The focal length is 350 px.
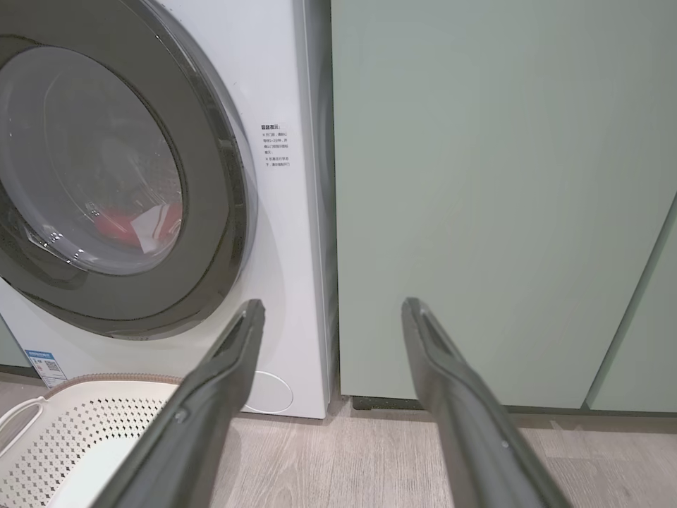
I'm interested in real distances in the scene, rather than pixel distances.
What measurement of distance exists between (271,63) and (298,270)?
259 mm

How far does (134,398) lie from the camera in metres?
0.600

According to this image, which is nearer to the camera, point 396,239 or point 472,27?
point 472,27

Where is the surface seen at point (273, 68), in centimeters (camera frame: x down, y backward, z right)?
(-20.4, -39.7, -7.1)

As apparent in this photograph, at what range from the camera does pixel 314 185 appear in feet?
1.500

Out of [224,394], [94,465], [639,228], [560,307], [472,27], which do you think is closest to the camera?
[224,394]

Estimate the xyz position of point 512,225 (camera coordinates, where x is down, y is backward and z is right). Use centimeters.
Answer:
(-3.7, -46.1, 22.9)

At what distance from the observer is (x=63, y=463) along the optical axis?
559 mm

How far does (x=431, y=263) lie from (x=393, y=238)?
0.222 feet

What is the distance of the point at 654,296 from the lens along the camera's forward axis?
486 mm

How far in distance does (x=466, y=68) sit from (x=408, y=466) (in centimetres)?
61.2

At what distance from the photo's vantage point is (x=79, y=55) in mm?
431

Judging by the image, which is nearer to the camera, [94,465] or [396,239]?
[396,239]

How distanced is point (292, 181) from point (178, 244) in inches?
7.41

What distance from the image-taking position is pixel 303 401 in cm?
63.0

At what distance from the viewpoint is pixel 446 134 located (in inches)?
16.62

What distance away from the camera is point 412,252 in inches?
19.28

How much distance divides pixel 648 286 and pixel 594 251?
10.7 cm

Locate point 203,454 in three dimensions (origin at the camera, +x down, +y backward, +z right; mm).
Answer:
(38, -62, -26)

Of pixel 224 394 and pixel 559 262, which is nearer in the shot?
pixel 224 394

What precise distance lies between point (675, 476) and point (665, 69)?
2.151 ft

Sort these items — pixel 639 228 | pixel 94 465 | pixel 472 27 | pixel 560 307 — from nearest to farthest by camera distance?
1. pixel 472 27
2. pixel 639 228
3. pixel 560 307
4. pixel 94 465

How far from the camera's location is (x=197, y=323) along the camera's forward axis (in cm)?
51.7
